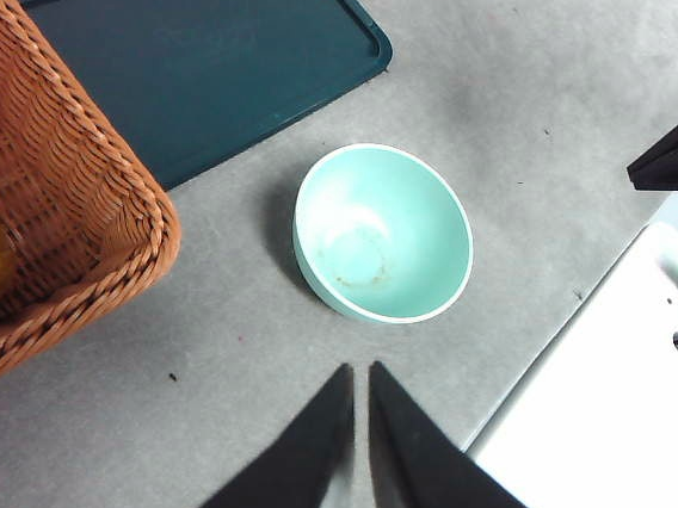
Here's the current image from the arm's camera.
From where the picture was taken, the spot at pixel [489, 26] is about 53 centimeters away.
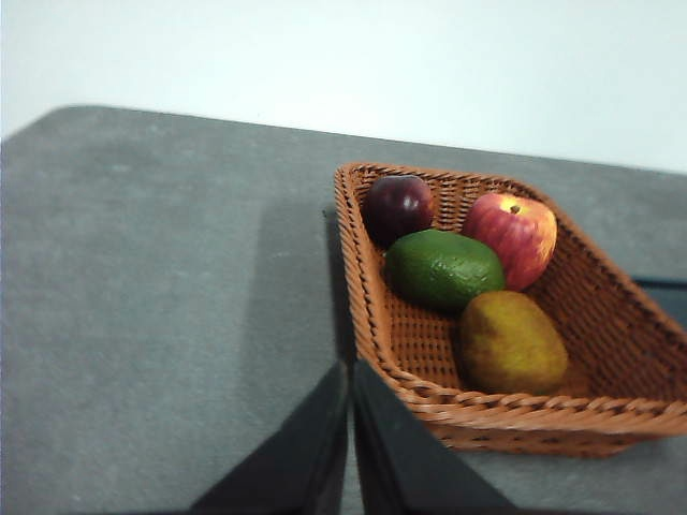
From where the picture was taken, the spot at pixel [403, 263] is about 34 centimeters away.
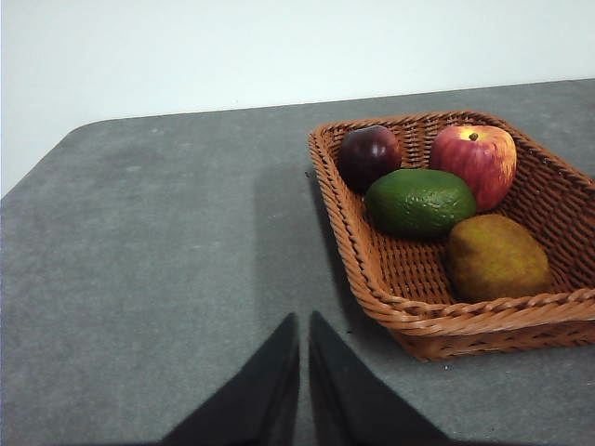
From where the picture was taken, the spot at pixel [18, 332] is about 29 centimeters away.
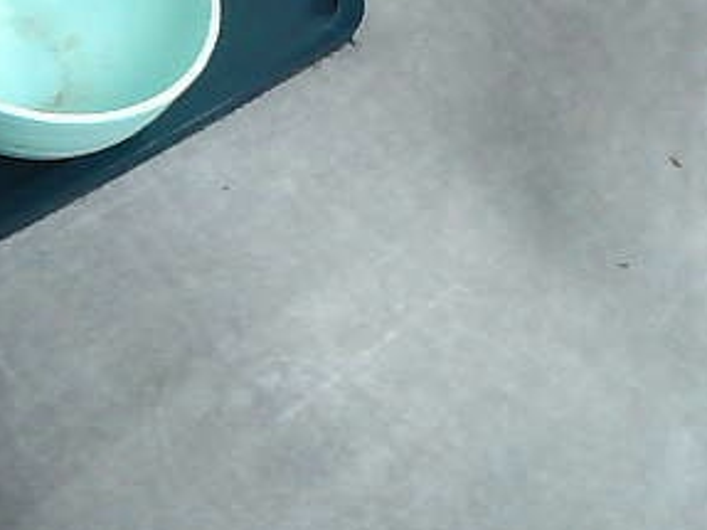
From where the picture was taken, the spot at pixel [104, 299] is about 38 centimeters away.
